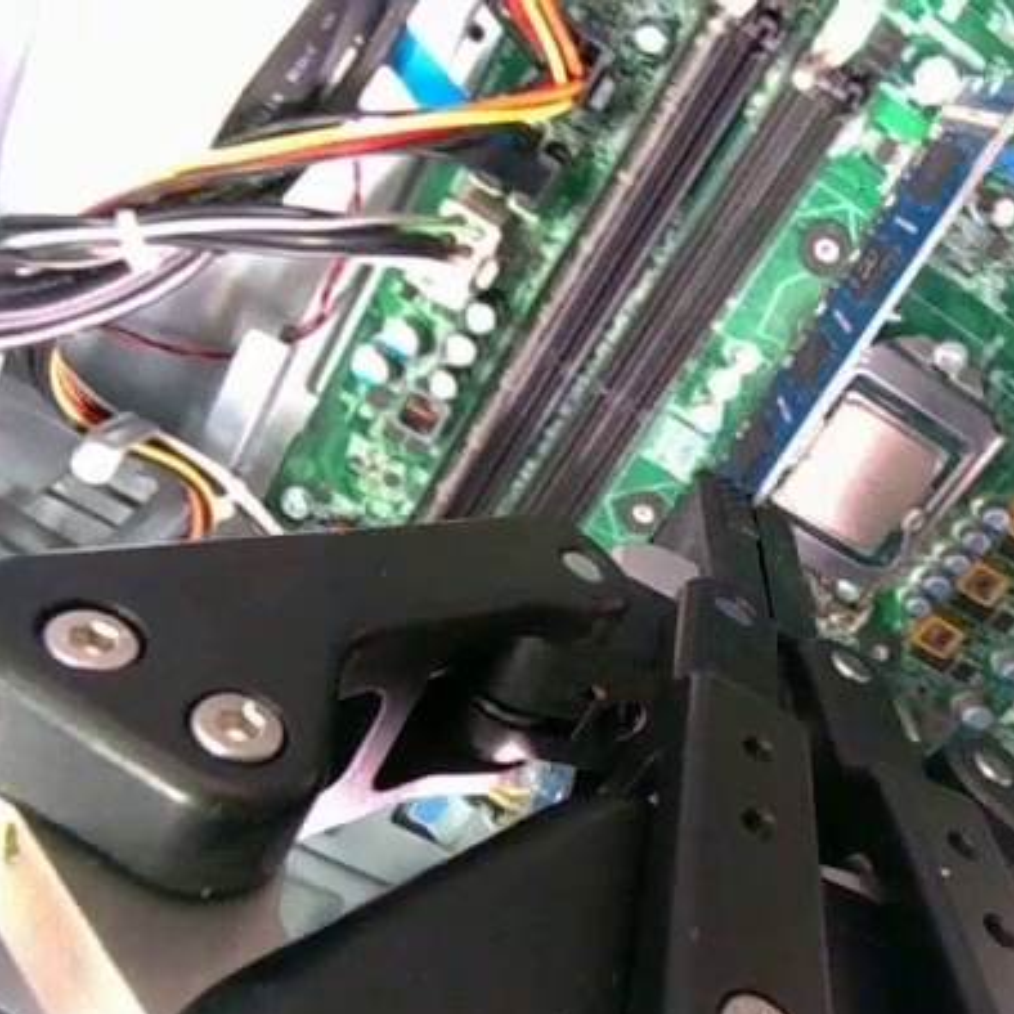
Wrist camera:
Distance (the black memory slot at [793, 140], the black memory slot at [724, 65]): 2 cm
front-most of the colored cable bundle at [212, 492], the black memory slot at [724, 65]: the black memory slot
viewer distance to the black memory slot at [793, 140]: 21 cm
